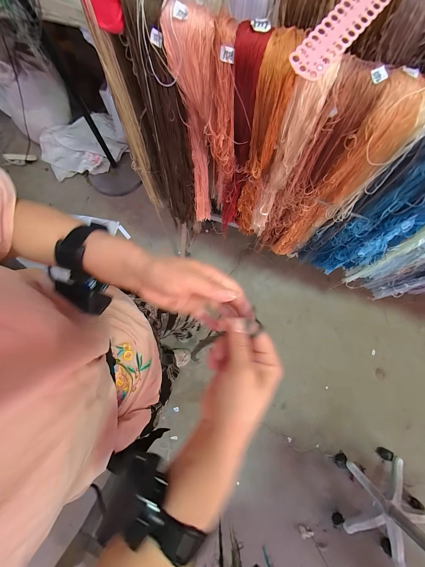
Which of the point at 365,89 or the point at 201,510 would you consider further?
the point at 365,89

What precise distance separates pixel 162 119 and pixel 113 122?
1.544 metres

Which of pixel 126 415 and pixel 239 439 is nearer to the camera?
pixel 239 439

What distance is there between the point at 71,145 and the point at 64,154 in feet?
0.315

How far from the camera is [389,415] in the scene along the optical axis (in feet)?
3.255

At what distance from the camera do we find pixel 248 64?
0.350m

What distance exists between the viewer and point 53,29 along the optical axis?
1361mm

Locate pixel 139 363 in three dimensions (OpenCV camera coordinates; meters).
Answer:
(-0.122, 0.133, 0.336)

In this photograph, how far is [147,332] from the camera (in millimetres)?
366

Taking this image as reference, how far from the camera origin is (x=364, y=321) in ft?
3.642

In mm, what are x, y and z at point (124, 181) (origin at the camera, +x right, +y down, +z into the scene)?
(-651, -757, 1504)

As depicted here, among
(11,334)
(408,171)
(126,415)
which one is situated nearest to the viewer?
(11,334)

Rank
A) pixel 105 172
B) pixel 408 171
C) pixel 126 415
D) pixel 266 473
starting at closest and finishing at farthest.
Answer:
pixel 126 415 → pixel 408 171 → pixel 266 473 → pixel 105 172

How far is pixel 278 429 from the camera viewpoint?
40.71 inches

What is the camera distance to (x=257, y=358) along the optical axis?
0.192 metres

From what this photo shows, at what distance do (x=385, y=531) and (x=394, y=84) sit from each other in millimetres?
1473

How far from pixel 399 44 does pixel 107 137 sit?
1826 millimetres

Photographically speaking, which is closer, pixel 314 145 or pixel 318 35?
pixel 318 35

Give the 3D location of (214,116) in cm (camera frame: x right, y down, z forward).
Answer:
(0.4, -38.0, 46.2)

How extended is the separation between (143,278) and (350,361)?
130.6cm

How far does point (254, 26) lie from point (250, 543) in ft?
5.045

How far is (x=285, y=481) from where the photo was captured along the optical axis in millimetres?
951

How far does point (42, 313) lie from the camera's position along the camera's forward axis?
196 millimetres
